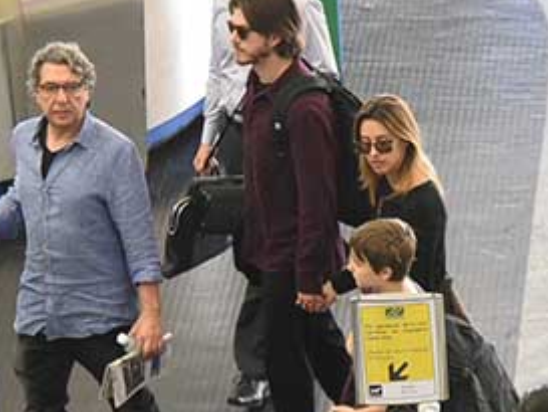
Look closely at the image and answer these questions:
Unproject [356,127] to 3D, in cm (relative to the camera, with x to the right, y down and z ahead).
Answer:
(22, -21, 1161)

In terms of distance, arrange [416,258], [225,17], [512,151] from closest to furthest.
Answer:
1. [416,258]
2. [225,17]
3. [512,151]

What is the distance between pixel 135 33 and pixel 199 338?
2.16 meters

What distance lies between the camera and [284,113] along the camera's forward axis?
1193 cm

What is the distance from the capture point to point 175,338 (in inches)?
584

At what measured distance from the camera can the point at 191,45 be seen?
58.1 feet

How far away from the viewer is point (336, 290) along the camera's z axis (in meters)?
12.3

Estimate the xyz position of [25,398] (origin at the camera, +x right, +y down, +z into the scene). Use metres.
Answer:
(-0.76, 0.59, 13.39)

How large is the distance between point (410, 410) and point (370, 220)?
2.15 meters

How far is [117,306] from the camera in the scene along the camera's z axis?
469 inches

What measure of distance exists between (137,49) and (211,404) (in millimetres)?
3005

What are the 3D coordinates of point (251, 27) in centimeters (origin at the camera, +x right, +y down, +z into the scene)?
(-6, -48, 1188)

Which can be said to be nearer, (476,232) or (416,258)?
(416,258)

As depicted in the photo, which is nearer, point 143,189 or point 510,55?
point 143,189

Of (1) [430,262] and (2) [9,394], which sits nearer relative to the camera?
(1) [430,262]

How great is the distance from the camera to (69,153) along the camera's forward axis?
11683mm

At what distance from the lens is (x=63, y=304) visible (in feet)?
38.9

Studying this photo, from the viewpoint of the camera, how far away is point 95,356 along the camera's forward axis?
12022 millimetres

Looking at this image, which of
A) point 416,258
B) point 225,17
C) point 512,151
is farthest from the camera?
point 512,151

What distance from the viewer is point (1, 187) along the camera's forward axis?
55.3 ft

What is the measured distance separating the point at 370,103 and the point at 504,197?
4.98 metres

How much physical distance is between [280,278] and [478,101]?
589 centimetres

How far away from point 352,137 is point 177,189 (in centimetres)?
504
